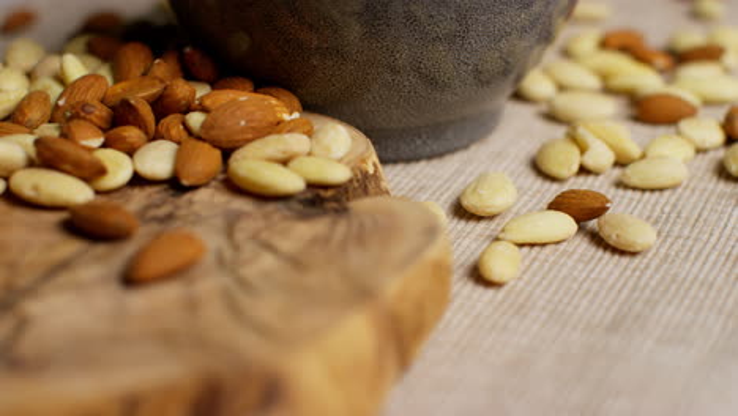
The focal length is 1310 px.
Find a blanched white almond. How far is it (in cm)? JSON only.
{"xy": [49, 188], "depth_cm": 32.2}
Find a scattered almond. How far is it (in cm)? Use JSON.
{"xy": [166, 257], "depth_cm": 29.1}
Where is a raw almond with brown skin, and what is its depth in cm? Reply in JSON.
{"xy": [243, 120], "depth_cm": 34.8}
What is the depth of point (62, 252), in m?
0.30
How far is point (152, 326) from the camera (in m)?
0.28
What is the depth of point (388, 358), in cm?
28.6
